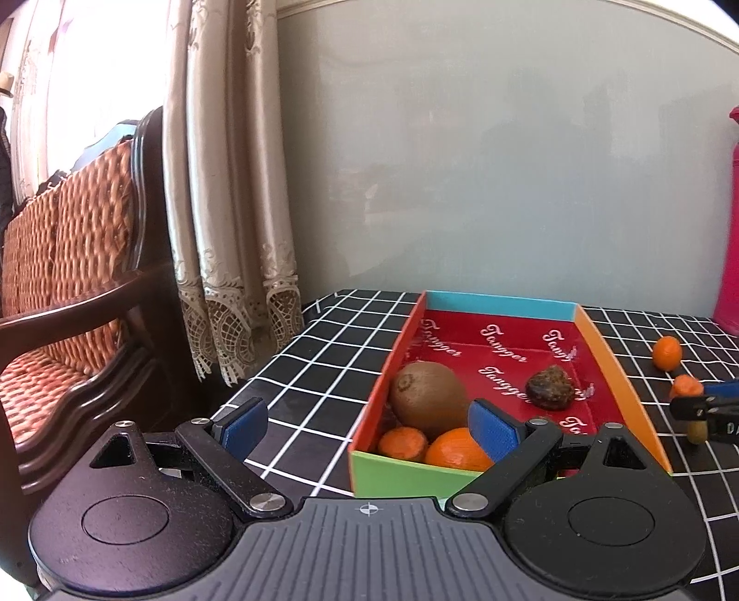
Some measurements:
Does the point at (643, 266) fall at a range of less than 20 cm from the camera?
nope
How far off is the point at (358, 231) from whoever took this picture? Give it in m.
0.560
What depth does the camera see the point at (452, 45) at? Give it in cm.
39.4
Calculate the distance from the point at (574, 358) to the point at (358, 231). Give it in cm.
38.9
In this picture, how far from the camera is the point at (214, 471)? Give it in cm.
6.9
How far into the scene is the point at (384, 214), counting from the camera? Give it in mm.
535
